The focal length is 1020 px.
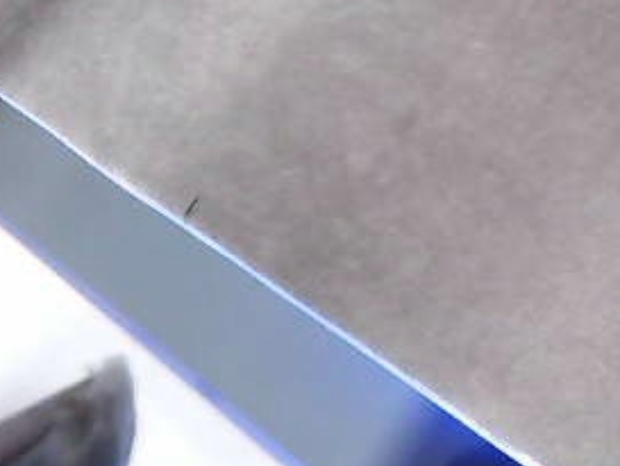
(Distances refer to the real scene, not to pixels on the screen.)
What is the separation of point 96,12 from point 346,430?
84.3cm

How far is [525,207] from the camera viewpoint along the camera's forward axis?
14.75 inches

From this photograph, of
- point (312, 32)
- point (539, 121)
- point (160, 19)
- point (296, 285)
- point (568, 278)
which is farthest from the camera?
point (160, 19)

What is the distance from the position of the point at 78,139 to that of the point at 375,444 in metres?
0.827

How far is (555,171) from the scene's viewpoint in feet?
1.224

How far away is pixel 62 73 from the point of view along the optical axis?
1.749 ft

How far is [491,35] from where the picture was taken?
0.408 m

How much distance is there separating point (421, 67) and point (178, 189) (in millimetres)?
122

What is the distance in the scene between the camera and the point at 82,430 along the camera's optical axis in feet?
0.395

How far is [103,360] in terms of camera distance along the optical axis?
0.454 metres

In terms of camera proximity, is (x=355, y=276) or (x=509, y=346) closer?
(x=509, y=346)

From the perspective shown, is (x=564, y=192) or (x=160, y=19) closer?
(x=564, y=192)

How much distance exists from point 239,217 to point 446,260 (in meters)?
0.101

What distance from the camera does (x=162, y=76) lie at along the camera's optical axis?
49.7cm

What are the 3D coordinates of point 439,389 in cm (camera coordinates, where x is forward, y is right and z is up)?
(37.0, 4.6, -5.7)

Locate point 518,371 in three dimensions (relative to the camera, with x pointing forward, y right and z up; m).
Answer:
(0.355, 0.073, -0.049)

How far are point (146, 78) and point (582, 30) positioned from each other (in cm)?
21.5

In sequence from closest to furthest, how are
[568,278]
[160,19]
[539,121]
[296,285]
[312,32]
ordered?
[568,278]
[539,121]
[296,285]
[312,32]
[160,19]

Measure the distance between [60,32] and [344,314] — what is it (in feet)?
0.783

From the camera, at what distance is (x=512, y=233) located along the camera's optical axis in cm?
37.5

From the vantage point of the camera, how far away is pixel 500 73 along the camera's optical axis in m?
0.400

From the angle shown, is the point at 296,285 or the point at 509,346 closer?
the point at 509,346

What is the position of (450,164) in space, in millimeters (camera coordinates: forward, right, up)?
(398, 55, 27)
